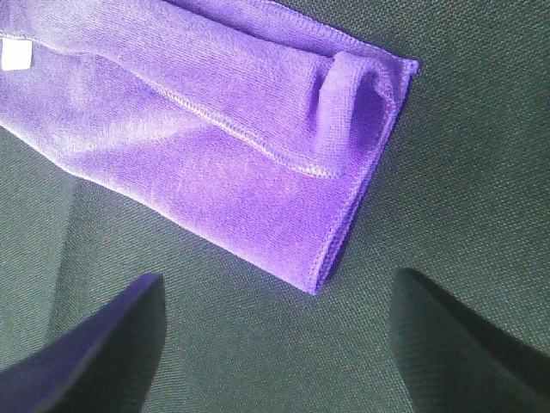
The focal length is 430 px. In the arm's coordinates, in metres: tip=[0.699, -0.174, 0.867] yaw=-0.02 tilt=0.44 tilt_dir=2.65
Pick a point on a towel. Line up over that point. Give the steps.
Towel: pixel (239, 116)
Going straight down, the gripper lands at: (353, 219)
Offset right in the image ≈ -0.058 m
Offset up in the image ≈ 0.052 m
Image right, in the arm's axes = (cos(yaw), sin(yaw)) = (cos(-0.02), sin(-0.02)) = (1.000, -0.020)
Image up, in the arm's axes = (-sin(yaw), cos(yaw)) = (0.020, 1.000)
Move = offset right × image right + offset up × image up = -0.058 × (1.000, -0.020) + 0.052 × (0.020, 1.000) = (-0.057, 0.053) m
Goal = tip + move = (0.699, -0.174) + (-0.057, 0.053) = (0.642, -0.121) m
Length of the move = √((-0.057)² + 0.053²) = 0.078 m
Lined up before moving (within 0.02 m)? 0.078 ≥ 0.02, so no
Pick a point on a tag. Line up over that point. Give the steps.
Tag: pixel (15, 51)
Going straight down, the gripper lands at: (353, 219)
Offset right in the image ≈ -0.212 m
Offset up in the image ≈ 0.089 m
Image right, in the arm's axes = (cos(yaw), sin(yaw)) = (cos(-0.02), sin(-0.02)) = (1.000, -0.020)
Image up, in the arm's axes = (-sin(yaw), cos(yaw)) = (0.020, 1.000)
Move = offset right × image right + offset up × image up = -0.212 × (1.000, -0.020) + 0.089 × (0.020, 1.000) = (-0.210, 0.093) m
Goal = tip + move = (0.699, -0.174) + (-0.210, 0.093) = (0.489, -0.081) m
Length of the move = √((-0.210)² + 0.093²) = 0.230 m
Lined up before moving (within 0.02 m)? 0.230 ≥ 0.02, so no
